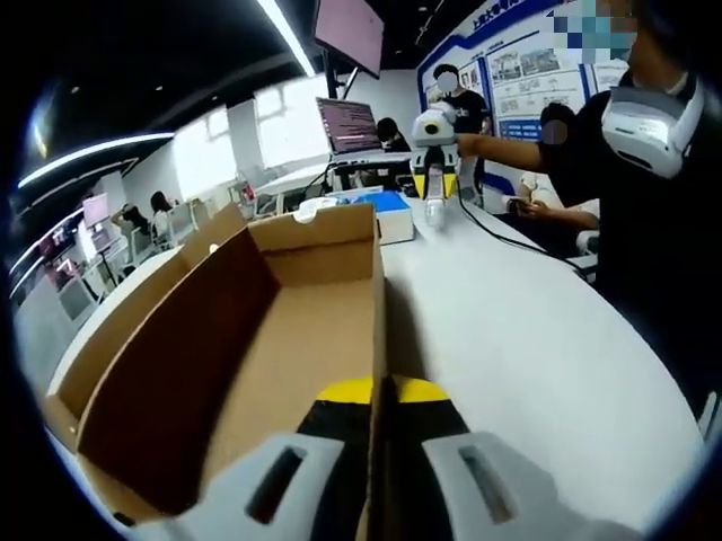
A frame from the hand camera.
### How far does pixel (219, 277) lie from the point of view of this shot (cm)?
20.3 centimeters

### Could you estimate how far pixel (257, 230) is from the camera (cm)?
25.6 centimeters

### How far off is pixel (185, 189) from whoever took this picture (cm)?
294.1 centimeters

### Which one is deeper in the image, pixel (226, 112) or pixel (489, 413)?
pixel (226, 112)

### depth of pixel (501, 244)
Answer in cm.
30.8 centimeters

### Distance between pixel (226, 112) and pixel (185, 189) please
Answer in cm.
150.4 centimeters

